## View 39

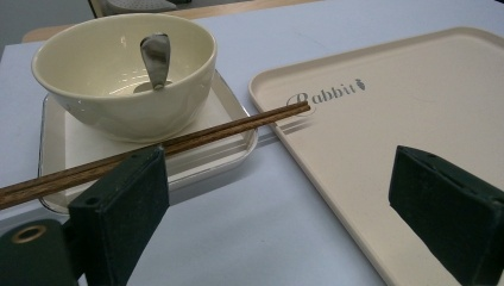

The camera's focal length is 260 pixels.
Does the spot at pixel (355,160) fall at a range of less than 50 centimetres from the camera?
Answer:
Yep.
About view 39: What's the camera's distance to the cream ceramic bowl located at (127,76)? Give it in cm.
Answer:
~23.5 centimetres.
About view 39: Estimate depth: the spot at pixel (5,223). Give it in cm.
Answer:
~16.2 centimetres.
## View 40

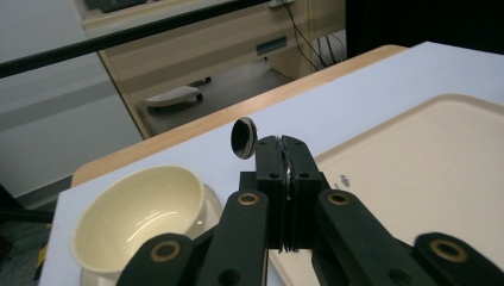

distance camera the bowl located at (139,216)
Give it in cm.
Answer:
~28.8 centimetres.
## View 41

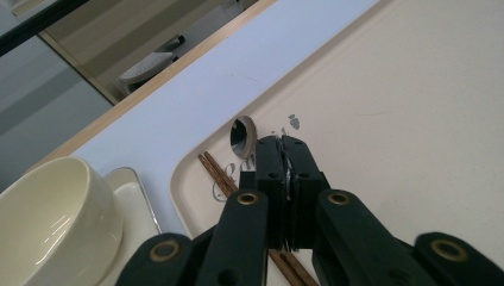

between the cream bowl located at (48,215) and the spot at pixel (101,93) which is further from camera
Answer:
The spot at pixel (101,93).
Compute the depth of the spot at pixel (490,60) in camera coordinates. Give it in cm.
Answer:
~19.8 centimetres.
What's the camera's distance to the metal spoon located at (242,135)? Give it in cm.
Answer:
~22.3 centimetres.
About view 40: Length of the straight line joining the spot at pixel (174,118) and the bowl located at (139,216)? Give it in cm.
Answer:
~159.2 centimetres.
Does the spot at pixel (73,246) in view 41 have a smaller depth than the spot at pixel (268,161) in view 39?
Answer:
Yep.
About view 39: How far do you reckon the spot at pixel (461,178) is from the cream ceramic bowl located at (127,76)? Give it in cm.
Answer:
~24.8 centimetres.
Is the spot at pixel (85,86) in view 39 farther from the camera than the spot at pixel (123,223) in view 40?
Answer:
Nope.
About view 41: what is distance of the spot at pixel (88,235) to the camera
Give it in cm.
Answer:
~17.1 centimetres.
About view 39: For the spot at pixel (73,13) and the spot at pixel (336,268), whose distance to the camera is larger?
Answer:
The spot at pixel (73,13).
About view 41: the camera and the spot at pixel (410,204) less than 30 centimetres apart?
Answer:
Yep.
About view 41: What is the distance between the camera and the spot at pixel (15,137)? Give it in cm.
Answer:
~114.6 centimetres.
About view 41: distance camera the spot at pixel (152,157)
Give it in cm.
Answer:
~28.6 centimetres.
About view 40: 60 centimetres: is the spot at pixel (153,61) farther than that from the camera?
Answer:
Yep.
